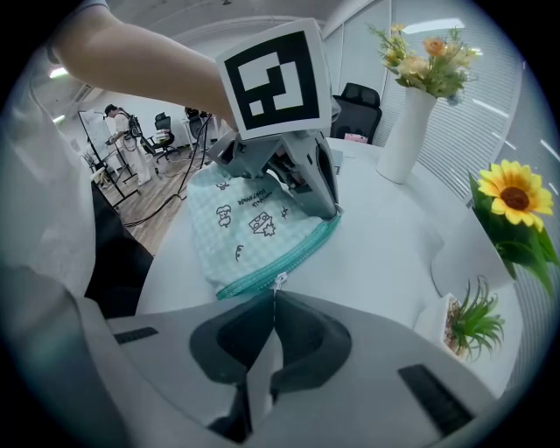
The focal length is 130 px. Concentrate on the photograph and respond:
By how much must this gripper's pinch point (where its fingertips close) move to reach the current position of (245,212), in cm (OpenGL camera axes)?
(-2.9, 6.7, -3.9)

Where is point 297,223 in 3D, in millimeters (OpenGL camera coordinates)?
(23, 1, -146)

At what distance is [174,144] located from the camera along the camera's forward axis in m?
2.35

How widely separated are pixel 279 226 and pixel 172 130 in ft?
12.31

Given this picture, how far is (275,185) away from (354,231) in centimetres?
12.7

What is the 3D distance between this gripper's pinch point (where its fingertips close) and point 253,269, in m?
0.02

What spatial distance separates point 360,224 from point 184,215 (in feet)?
0.90

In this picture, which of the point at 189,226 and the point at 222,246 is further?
the point at 189,226

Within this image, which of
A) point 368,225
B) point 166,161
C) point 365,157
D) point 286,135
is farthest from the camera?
point 166,161

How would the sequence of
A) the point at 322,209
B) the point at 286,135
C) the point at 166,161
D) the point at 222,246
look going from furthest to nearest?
1. the point at 166,161
2. the point at 322,209
3. the point at 222,246
4. the point at 286,135

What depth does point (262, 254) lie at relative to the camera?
12.6cm

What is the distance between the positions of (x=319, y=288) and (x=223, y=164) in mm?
181

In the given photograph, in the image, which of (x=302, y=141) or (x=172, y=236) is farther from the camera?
(x=172, y=236)

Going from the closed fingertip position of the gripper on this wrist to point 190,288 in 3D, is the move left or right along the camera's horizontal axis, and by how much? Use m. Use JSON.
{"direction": "left", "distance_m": 0.086}

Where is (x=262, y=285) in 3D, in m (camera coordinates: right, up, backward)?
(-0.013, -0.056, -0.113)

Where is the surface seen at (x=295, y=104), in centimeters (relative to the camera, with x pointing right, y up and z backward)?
(1.0, 7.0, -6.1)

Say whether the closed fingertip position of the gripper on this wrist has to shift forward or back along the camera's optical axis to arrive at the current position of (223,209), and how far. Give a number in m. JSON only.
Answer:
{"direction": "forward", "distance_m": 0.029}

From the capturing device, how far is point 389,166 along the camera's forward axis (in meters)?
0.26

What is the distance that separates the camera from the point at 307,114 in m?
0.06

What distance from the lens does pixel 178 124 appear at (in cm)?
205.2

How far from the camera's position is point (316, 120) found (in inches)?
2.51

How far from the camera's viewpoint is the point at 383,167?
275 mm

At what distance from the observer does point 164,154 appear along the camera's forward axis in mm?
2151

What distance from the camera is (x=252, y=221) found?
0.14m

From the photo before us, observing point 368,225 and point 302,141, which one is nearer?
point 302,141

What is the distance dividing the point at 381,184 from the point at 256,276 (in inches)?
13.23

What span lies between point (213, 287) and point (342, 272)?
13.4cm
